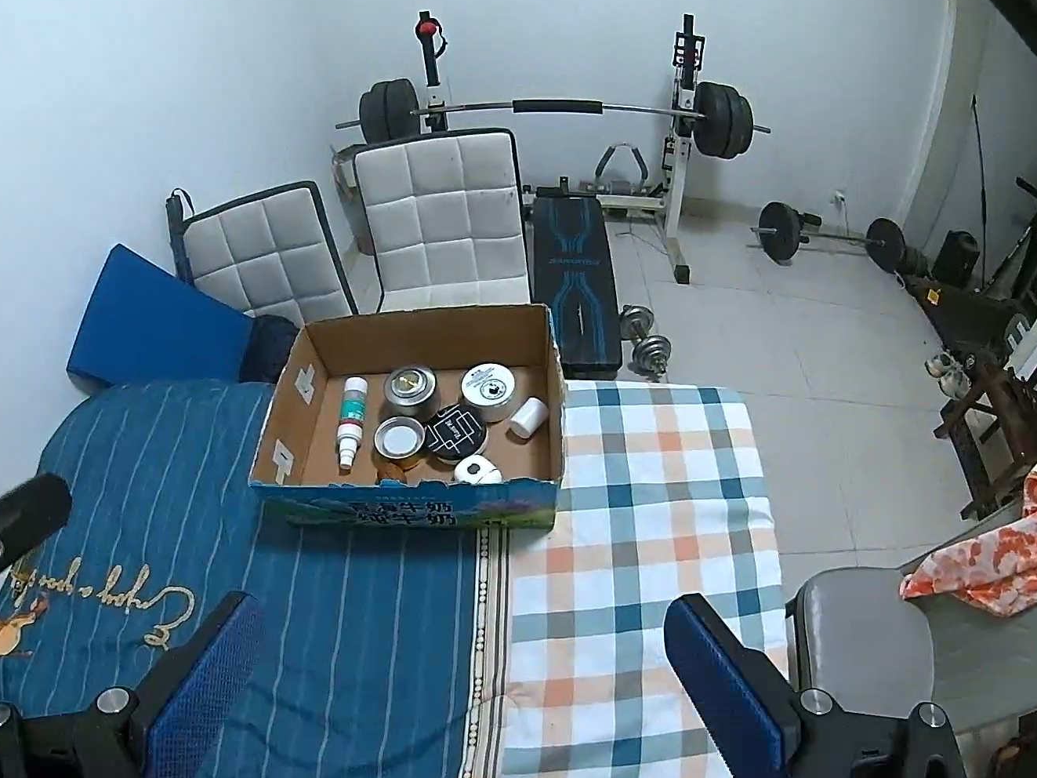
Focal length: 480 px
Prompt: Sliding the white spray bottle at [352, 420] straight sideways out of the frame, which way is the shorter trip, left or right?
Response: left

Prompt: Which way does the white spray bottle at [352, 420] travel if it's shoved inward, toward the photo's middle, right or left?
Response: right

